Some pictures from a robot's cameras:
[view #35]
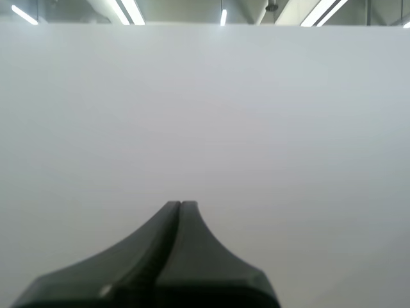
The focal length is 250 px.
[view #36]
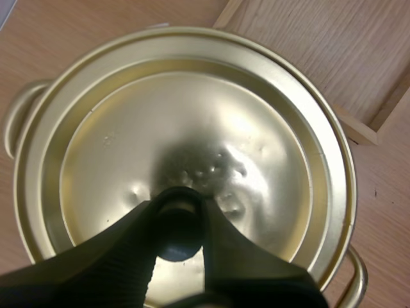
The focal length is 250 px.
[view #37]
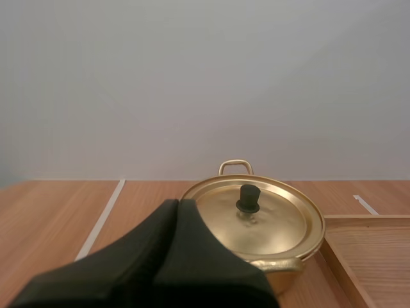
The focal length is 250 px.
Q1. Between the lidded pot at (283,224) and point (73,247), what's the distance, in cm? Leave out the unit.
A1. 27.3

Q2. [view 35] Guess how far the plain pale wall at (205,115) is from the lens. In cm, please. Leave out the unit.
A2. 44.9

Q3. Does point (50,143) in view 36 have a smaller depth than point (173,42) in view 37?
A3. Yes

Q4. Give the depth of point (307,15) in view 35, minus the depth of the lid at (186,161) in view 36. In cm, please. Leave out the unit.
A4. 284.8

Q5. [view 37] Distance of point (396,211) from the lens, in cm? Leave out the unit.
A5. 42.3

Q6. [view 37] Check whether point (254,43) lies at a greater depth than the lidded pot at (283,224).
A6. Yes

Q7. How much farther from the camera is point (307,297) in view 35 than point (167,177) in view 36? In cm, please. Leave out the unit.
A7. 35.3

